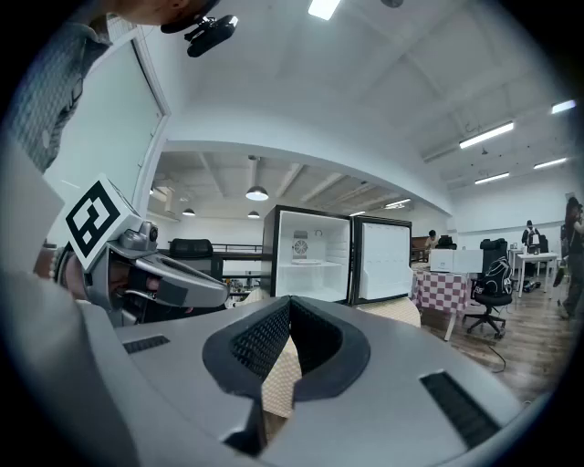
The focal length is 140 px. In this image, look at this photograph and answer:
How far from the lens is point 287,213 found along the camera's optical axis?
0.597 meters

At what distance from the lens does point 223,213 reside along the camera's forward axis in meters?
4.843

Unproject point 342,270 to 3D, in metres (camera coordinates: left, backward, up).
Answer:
(-0.272, -0.706, -0.221)

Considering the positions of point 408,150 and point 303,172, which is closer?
point 408,150

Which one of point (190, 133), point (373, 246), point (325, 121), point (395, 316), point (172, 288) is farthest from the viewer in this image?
point (325, 121)

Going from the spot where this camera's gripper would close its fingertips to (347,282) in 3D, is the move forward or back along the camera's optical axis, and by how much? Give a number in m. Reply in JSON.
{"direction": "forward", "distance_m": 0.563}

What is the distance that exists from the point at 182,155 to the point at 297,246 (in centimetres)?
393.1

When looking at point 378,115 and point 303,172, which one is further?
point 303,172

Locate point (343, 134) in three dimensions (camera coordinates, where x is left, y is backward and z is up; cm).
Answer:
(-78.5, -180.0, 146.2)

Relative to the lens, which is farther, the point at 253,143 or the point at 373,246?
the point at 253,143

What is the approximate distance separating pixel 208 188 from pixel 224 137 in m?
3.773

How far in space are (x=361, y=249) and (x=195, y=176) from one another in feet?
15.780

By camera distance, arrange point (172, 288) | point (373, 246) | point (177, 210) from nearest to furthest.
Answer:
1. point (172, 288)
2. point (373, 246)
3. point (177, 210)

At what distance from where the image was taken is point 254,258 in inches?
52.00

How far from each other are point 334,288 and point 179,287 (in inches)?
31.28

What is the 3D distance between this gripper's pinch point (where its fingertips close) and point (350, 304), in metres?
0.703

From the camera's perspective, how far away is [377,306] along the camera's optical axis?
61.2 cm

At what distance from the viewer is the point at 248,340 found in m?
0.060

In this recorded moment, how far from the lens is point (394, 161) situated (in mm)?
2194

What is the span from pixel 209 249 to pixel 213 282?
1155 millimetres

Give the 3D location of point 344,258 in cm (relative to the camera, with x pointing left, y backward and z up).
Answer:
(-27.9, -70.3, -15.4)

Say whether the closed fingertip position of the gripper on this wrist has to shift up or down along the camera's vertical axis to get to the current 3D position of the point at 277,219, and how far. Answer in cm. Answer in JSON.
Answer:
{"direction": "up", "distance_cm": 9.7}

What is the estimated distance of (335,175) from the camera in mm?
3991

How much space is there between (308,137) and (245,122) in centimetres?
80.6

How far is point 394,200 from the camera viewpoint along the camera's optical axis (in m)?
4.512

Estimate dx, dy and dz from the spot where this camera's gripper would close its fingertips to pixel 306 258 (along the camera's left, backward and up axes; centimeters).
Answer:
(-9.1, -72.4, -12.4)

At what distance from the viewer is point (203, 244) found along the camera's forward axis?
1089 millimetres
